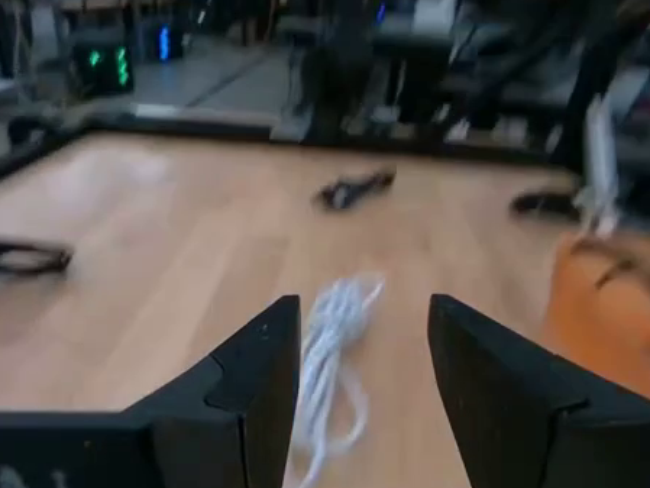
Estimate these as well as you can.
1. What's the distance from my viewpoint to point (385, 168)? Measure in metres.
Roughly 0.644 meters
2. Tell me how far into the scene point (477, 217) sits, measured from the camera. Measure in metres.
Roughly 0.521 meters
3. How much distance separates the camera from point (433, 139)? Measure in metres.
Roughly 0.696 meters
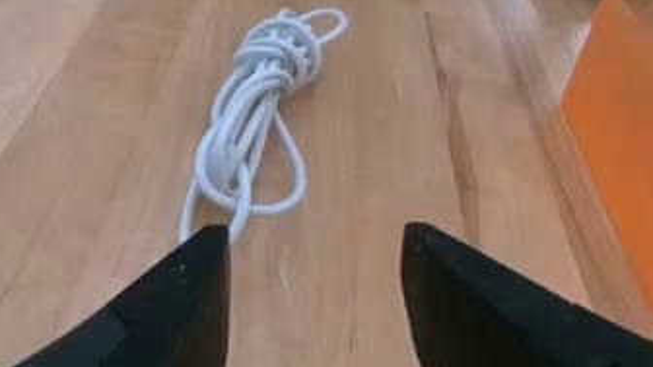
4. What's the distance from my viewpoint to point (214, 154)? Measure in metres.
Roughly 0.245 meters
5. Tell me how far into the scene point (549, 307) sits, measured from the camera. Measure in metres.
Roughly 0.077 meters
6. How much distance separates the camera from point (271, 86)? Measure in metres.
Roughly 0.281 meters
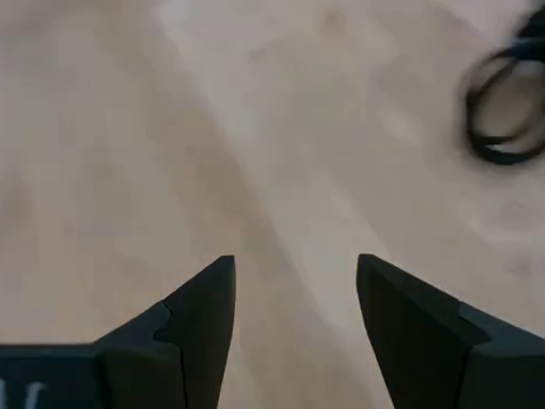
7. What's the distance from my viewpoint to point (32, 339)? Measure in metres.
Roughly 0.200 meters
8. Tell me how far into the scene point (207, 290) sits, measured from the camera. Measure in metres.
Roughly 0.079 meters
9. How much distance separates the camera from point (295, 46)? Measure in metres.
Roughly 0.260 meters
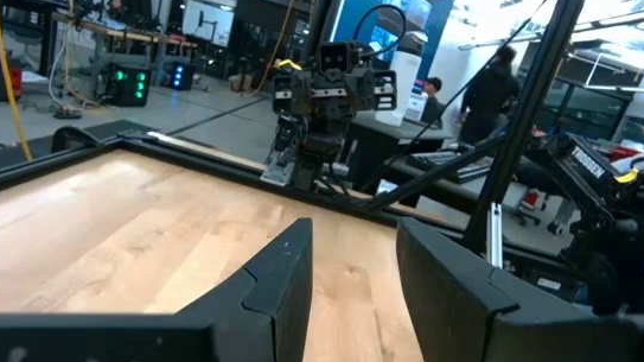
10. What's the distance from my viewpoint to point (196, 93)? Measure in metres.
Roughly 5.543 meters
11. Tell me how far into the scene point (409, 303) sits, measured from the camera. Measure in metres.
Roughly 0.095 meters
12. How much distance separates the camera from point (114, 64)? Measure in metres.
Roughly 4.030 meters
